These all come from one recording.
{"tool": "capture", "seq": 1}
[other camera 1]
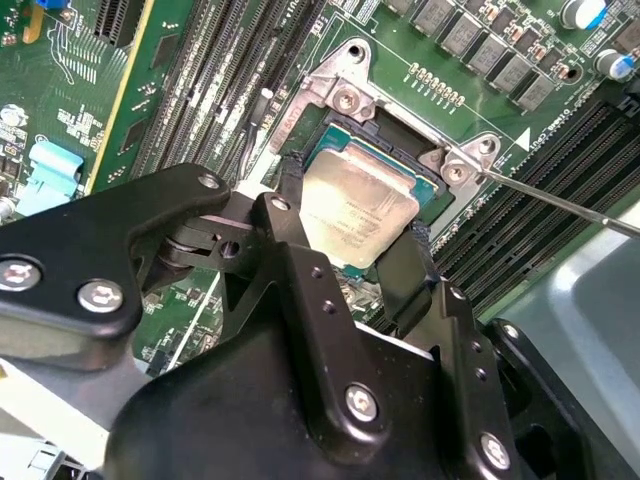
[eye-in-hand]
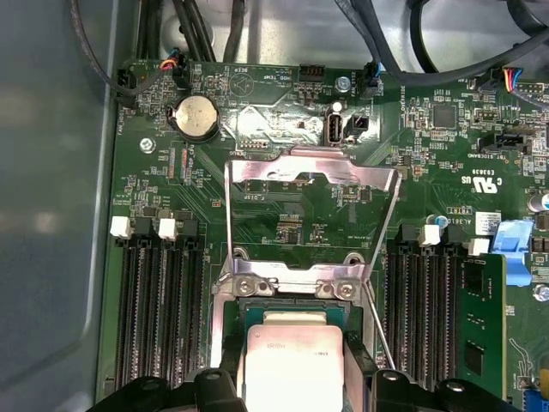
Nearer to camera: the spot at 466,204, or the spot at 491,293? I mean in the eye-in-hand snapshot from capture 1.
Closer: the spot at 491,293
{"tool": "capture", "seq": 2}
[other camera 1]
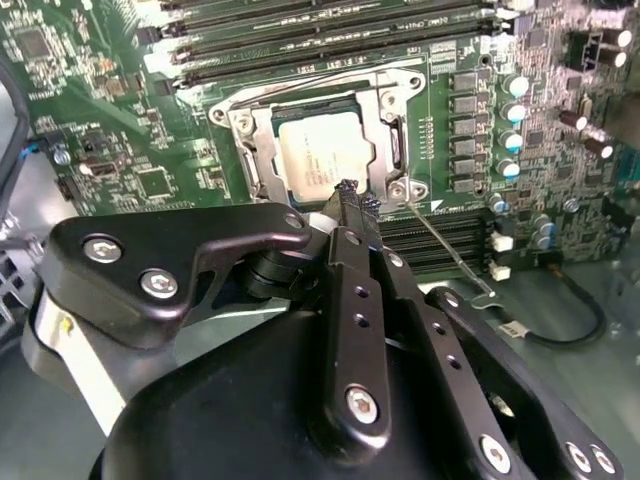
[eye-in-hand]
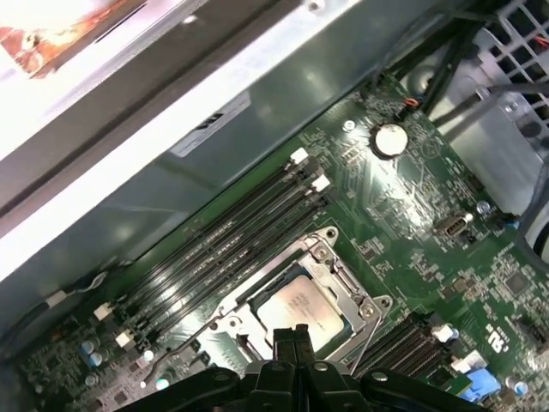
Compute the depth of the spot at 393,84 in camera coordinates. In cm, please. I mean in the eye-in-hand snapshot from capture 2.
About 21.8 cm.
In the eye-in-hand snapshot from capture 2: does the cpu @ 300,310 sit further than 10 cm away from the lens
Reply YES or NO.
YES
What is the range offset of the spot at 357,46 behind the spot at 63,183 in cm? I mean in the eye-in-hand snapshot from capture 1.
Close to 5.7 cm.
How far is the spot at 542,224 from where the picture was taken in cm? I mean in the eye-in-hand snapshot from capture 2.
22.7 cm.
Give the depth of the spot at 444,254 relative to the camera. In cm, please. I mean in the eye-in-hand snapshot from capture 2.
It's about 21.6 cm away.
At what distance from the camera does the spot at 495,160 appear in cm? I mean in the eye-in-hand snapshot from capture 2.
Somewhere near 23.2 cm.
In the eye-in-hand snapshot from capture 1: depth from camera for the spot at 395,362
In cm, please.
Its depth is about 15.7 cm.
